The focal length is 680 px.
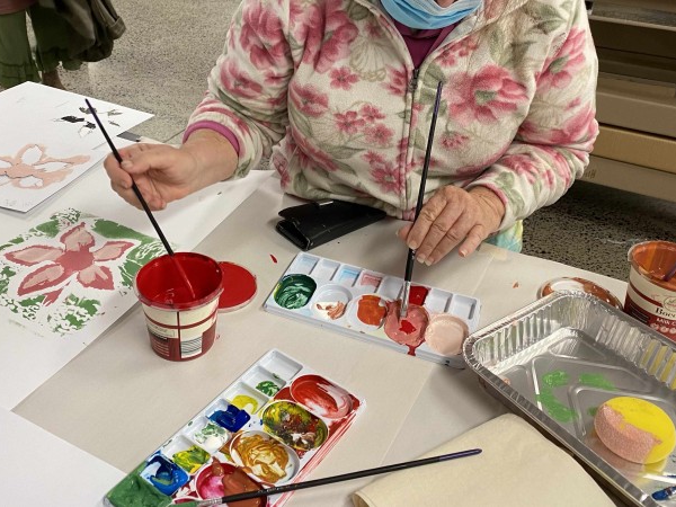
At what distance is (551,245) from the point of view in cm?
200

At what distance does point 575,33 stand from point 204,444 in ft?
2.15

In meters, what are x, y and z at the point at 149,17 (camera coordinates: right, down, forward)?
(-0.86, -1.08, 3.13)

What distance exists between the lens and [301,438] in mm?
646

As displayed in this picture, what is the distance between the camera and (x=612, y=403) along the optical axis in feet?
2.19

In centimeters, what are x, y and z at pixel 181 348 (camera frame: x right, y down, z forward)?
(-16, 10, 71)

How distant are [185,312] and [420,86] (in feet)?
1.38

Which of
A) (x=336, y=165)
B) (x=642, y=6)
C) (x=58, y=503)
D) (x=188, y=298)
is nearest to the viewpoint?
(x=58, y=503)

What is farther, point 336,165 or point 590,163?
point 590,163

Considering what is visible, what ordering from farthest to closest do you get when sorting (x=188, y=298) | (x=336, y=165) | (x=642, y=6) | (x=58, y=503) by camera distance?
1. (x=642, y=6)
2. (x=336, y=165)
3. (x=188, y=298)
4. (x=58, y=503)

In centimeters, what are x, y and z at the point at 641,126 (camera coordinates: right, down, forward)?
(85, -35, 189)

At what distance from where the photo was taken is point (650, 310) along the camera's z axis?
767mm

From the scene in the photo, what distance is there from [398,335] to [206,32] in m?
2.59

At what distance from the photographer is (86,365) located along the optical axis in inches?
28.3

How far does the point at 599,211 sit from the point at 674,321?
1.49 meters

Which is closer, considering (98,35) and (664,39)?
(664,39)

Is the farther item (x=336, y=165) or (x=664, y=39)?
(x=664, y=39)

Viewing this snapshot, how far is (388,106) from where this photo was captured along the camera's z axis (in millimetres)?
891

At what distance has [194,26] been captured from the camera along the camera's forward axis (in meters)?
3.08

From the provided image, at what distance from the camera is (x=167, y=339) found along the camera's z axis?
71 cm

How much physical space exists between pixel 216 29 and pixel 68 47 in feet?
3.10

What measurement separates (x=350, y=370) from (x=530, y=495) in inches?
8.8

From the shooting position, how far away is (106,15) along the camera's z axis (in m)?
2.25
